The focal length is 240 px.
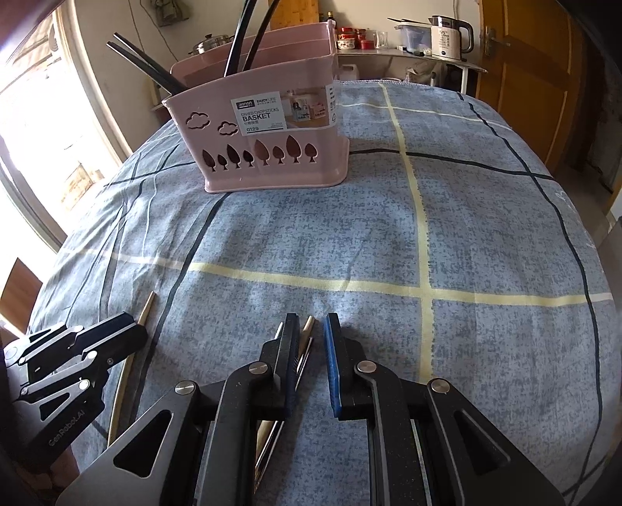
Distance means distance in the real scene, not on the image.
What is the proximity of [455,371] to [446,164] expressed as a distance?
0.188 m

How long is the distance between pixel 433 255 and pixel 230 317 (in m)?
0.134

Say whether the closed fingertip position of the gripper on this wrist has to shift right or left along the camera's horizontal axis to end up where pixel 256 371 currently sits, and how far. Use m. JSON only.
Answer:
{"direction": "left", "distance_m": 0.020}

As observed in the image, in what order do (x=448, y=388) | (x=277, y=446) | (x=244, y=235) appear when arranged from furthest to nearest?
(x=244, y=235), (x=277, y=446), (x=448, y=388)

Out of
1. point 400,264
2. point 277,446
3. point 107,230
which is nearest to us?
point 277,446

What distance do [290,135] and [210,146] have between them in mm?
75

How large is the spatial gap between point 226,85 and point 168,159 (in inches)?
9.26

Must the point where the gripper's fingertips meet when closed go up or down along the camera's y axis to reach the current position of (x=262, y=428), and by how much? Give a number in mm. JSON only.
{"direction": "down", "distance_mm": 48}

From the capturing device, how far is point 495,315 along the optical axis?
108 mm

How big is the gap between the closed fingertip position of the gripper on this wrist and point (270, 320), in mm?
24

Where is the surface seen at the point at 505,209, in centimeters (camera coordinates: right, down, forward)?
(16.5, -4.3, 14.8)

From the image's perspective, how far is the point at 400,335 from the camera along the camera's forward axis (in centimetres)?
11.6

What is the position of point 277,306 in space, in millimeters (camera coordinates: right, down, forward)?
(-19, 26, 139)

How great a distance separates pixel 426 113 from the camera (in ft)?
0.890

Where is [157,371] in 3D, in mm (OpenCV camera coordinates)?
(-101, 72, 123)

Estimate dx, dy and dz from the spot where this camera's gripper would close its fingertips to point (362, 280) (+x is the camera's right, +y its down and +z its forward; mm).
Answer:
(30, -26, 9)

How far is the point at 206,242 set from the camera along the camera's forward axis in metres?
0.178

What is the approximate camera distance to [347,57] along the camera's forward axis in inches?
39.63

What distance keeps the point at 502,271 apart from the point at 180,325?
0.716 feet

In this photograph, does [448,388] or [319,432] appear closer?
[448,388]

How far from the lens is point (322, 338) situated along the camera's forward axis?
12.3 centimetres

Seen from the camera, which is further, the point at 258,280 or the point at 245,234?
the point at 245,234

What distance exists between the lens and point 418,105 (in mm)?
292

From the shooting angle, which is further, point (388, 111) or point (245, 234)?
point (388, 111)

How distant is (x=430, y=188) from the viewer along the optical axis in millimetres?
174

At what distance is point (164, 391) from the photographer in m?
0.114

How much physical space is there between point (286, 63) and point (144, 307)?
0.203 m
